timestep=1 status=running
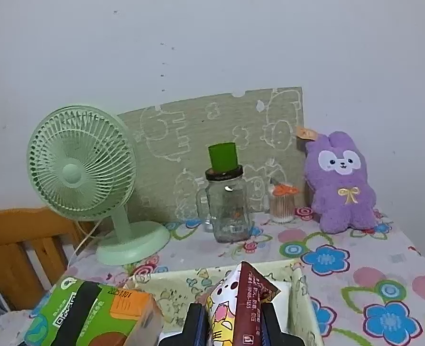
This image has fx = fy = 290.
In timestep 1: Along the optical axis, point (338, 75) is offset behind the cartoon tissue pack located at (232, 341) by five hundred nine millimetres.
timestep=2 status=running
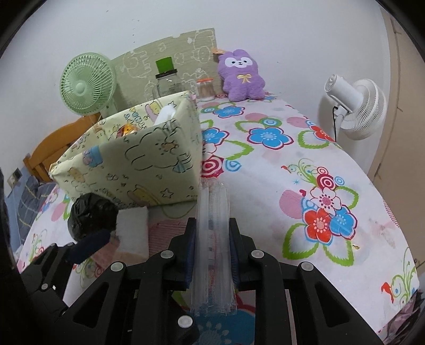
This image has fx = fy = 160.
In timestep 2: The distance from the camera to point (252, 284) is sixty-four millimetres.
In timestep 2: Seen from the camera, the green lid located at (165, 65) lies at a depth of three hundred eighty-eight millimetres.
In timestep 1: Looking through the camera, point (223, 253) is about five hundred twenty-six millimetres away.
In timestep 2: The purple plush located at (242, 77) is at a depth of four hundred twenty millimetres.
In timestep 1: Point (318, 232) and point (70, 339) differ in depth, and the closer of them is point (70, 339).
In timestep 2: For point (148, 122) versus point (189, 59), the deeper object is point (189, 59).
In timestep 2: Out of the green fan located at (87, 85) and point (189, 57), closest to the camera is the green fan located at (87, 85).
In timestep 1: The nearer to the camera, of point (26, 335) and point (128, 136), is point (26, 335).
